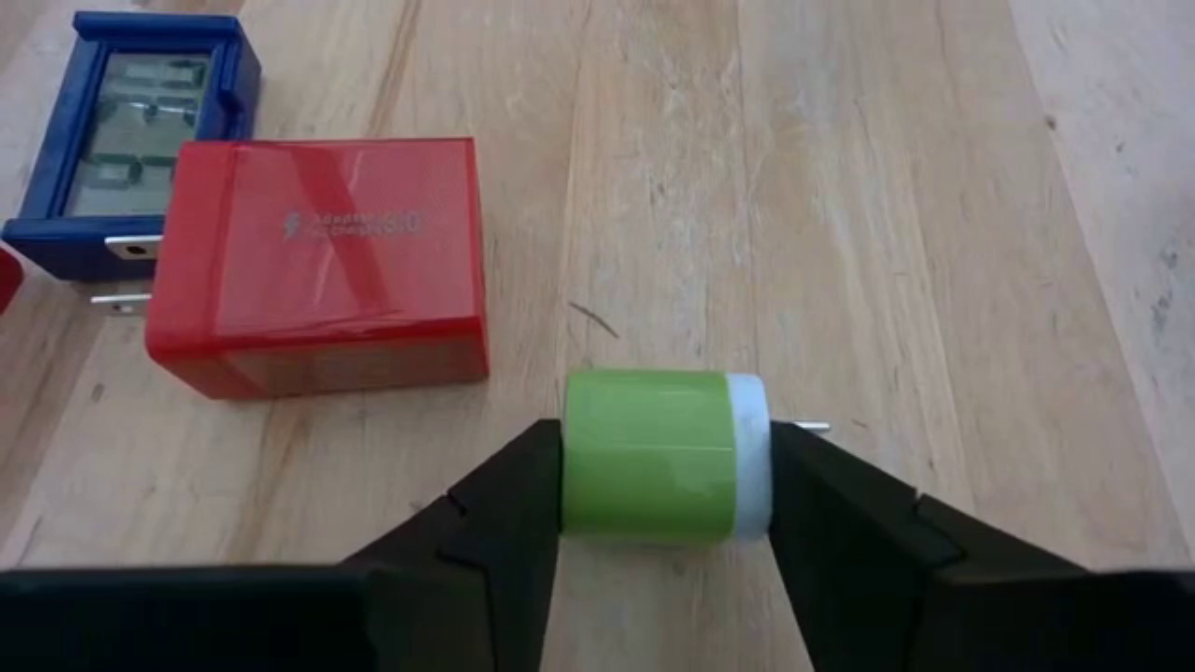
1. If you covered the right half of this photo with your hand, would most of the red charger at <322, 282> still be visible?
yes
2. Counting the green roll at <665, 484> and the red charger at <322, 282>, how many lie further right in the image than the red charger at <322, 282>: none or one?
one
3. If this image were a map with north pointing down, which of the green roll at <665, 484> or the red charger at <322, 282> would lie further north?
the green roll
